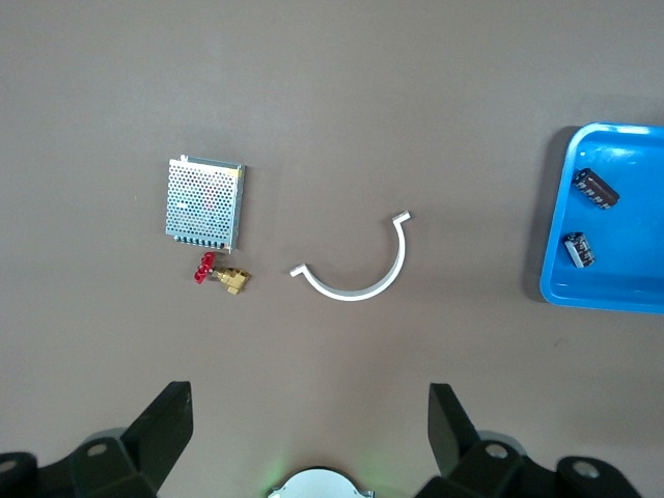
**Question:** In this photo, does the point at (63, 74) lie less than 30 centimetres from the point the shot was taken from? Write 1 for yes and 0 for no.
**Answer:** 0

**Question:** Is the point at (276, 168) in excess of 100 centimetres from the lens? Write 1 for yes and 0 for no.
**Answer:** 0

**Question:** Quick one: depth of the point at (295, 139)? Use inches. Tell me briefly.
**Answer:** The distance from the camera to the point at (295, 139) is 23.1 inches.

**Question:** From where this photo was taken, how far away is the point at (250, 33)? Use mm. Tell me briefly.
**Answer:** The range from the camera to the point at (250, 33) is 557 millimetres.

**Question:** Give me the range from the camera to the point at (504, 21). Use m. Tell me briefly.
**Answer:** Relative to the camera, the point at (504, 21) sits at a depth of 0.541 metres.

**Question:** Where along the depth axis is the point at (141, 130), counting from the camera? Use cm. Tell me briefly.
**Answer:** The camera sees the point at (141, 130) at a depth of 59.2 centimetres.

